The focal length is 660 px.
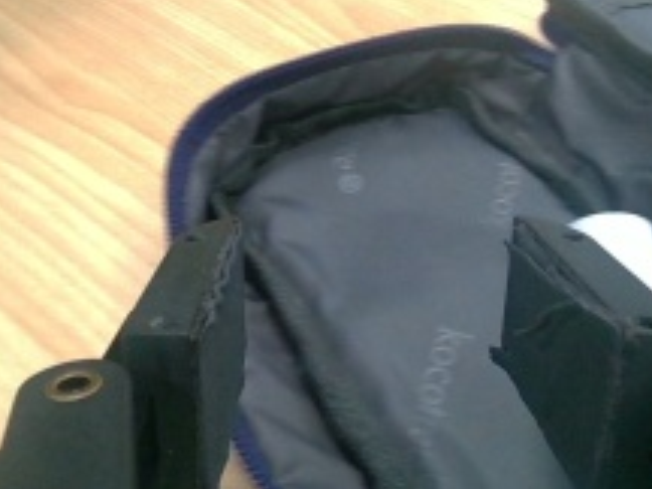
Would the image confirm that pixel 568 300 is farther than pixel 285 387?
No

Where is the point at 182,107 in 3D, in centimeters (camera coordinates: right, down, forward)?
(-5.4, -5.2, 24.5)

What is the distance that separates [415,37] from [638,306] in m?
0.141

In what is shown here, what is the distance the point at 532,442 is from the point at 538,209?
0.072m

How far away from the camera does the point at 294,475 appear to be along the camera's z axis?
0.128 meters

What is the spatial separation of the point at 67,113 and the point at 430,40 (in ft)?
0.452

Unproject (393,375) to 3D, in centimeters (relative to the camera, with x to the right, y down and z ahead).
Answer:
(1.6, 3.1, 15.8)

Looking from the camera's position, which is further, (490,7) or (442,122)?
(490,7)

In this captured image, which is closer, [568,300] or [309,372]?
[568,300]

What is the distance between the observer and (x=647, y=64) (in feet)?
0.605

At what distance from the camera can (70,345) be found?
18.2 cm

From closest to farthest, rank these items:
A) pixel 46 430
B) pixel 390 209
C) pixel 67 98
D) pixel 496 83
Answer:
1. pixel 46 430
2. pixel 390 209
3. pixel 496 83
4. pixel 67 98

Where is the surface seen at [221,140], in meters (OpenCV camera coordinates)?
(-0.028, -0.029, 0.179)

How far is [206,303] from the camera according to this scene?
7.7 centimetres

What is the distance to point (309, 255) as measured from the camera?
0.596ft

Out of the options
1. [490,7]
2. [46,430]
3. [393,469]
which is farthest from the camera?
[490,7]

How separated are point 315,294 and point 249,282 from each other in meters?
0.019

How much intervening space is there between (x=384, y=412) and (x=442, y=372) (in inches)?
0.73

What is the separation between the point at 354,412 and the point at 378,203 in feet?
0.227

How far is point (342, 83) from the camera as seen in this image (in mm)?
198

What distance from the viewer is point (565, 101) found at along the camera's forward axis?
20.3 cm

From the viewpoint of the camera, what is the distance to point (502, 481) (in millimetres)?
143

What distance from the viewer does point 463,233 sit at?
189 mm
